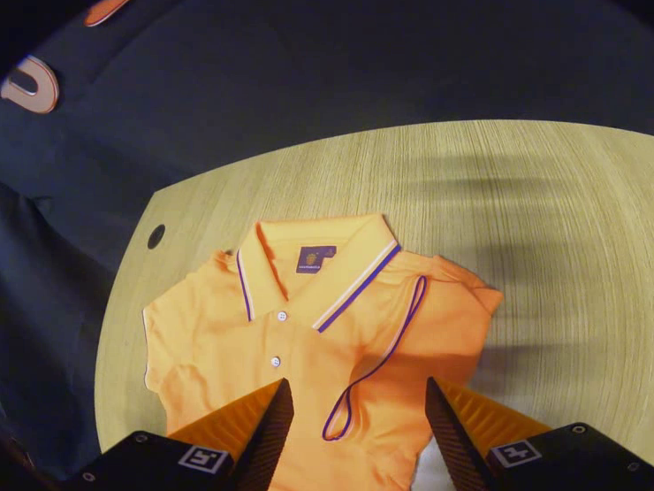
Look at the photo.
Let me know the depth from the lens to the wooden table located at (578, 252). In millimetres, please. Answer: around 165 millimetres
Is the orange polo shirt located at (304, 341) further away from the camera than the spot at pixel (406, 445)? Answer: yes
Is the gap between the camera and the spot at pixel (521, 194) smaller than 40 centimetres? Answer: yes
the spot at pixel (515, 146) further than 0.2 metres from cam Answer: yes
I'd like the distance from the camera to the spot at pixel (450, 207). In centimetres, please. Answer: around 24.0 centimetres
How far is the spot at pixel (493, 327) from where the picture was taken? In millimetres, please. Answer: around 174 millimetres
